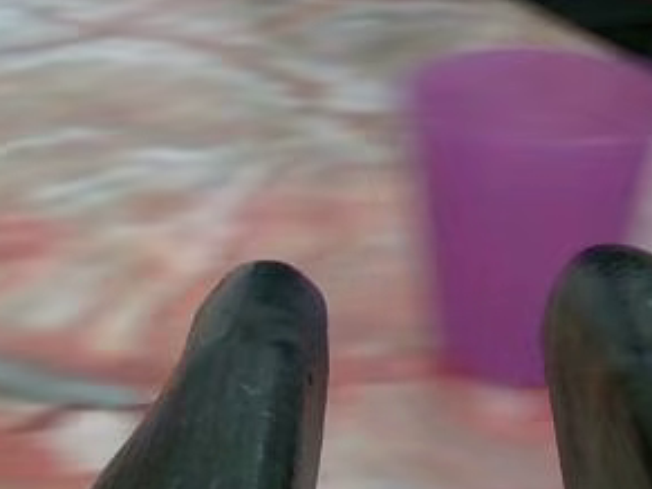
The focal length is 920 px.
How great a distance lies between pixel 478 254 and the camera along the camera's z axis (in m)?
0.249

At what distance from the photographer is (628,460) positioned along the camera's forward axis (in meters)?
0.071

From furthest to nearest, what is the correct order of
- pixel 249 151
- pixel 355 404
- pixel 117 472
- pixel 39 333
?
pixel 249 151 > pixel 39 333 > pixel 355 404 > pixel 117 472

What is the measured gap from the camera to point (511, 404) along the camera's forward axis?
26.9 centimetres

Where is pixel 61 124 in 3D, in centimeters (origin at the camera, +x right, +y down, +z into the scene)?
(-14.0, -6.3, 49.1)

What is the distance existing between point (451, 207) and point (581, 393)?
0.162 metres

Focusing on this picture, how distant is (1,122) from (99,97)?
57 millimetres

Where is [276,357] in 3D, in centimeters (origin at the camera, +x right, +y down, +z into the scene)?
(-0.4, 0.9, 7.6)

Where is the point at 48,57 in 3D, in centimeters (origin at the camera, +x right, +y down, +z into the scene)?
(-18.2, -12.3, 60.8)

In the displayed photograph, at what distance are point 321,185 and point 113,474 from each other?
34.7cm

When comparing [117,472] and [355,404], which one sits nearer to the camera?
[117,472]

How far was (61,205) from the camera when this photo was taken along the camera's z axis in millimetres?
400

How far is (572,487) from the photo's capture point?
0.294ft

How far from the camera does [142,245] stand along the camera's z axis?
363 millimetres

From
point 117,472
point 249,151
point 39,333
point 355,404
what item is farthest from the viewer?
point 249,151

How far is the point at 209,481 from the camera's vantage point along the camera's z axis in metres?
0.063

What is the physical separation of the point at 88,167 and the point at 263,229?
114 mm

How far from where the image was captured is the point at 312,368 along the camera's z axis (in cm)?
8.2

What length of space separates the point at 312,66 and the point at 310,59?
17 mm

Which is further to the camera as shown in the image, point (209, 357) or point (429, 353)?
point (429, 353)

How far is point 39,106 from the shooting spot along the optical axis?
51.8 cm

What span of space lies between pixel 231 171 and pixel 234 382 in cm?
36.0

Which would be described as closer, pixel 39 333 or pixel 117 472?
pixel 117 472
